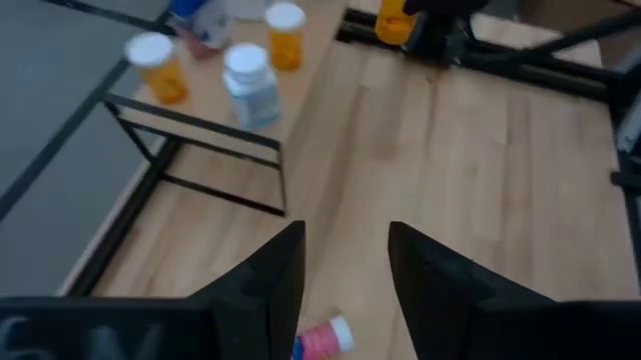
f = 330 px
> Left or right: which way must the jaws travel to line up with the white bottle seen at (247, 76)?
Left.
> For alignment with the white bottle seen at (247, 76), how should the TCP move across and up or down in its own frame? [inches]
Left by 3.2 inches and up by 1.8 inches.
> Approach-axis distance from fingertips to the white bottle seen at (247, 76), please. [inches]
Approx. 9.0 inches.
